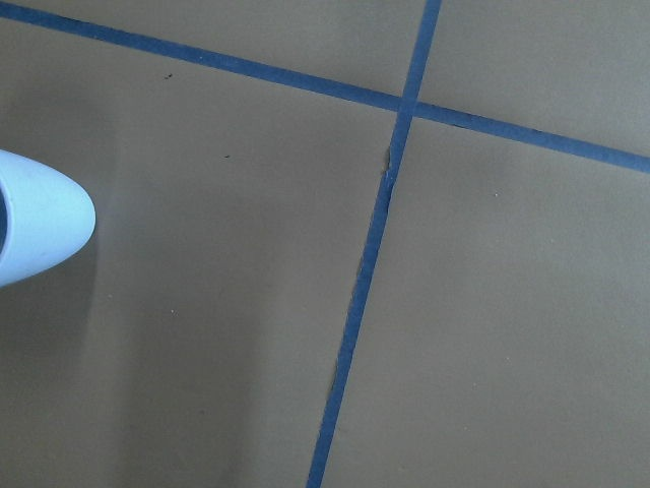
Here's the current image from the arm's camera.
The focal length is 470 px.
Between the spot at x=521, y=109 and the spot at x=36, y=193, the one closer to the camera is the spot at x=36, y=193.
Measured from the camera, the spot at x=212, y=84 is 12.3 inches away.
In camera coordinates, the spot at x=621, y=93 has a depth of 12.4 inches.
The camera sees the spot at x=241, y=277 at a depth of 12.7 inches.
